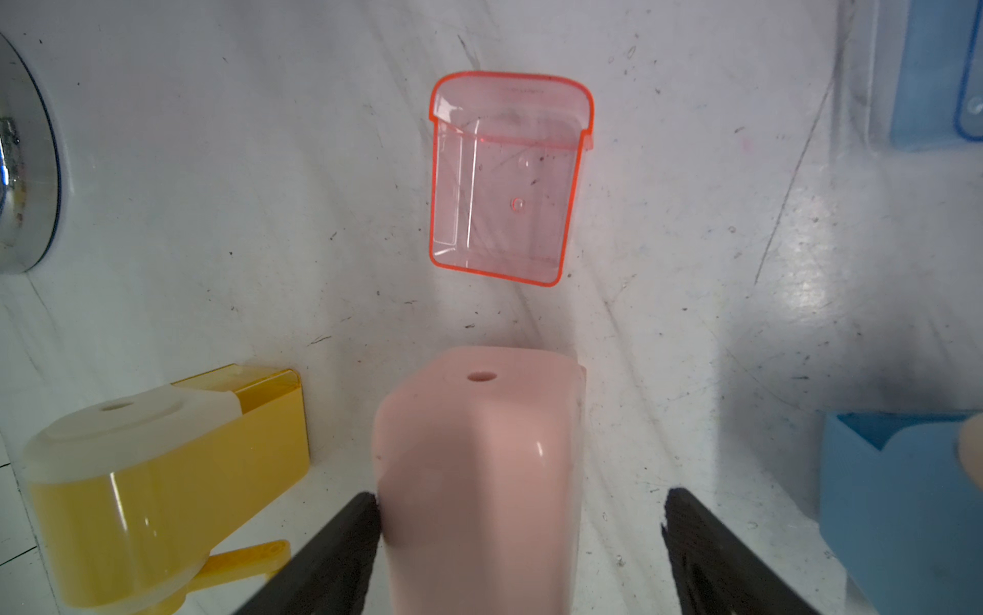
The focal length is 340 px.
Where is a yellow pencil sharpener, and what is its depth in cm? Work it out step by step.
Position in the image: (155, 468)
Edges: (149, 391), (207, 586)
Span in pixels = √((207 - 149)² + (586 - 391)²) = 203 px
Actual span ≈ 8.3 cm
Depth = focal length · actual span / span in pixels = 340 · 8.3 / 203 = 13.9 cm
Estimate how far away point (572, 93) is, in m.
0.128
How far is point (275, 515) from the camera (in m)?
0.204
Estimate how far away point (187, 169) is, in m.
0.173
